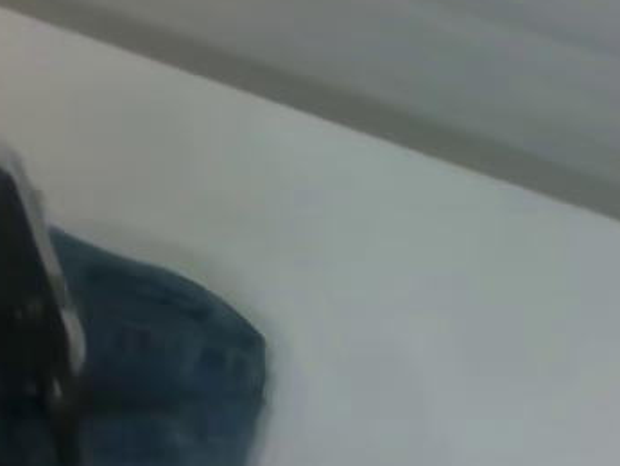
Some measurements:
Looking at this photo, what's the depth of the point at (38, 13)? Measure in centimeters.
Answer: 71.9 centimeters
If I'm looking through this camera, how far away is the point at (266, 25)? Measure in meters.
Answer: 0.695 meters
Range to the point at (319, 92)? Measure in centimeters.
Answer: 71.4 centimeters
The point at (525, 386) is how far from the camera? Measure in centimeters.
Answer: 57.2 centimeters
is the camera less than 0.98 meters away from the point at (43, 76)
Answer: yes
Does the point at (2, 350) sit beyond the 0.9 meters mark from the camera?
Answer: no
